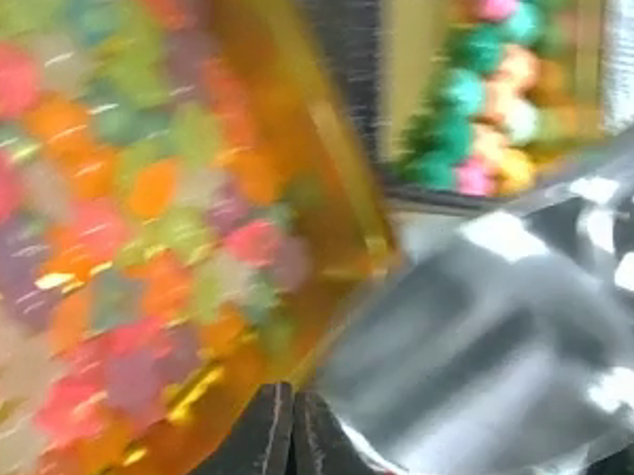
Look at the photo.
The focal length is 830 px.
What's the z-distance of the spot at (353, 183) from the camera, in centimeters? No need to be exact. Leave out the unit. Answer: 28
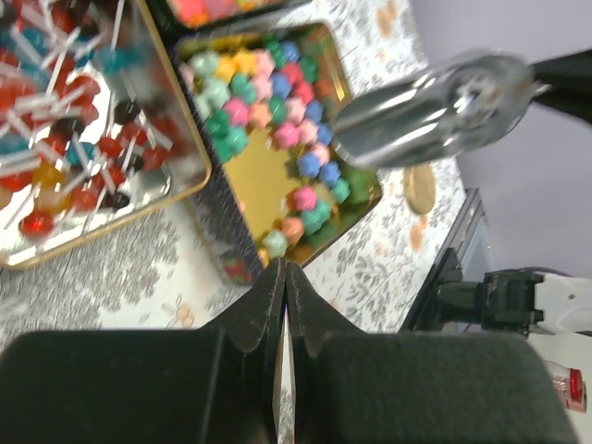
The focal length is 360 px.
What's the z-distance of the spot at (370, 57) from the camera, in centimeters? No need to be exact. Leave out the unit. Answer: 47
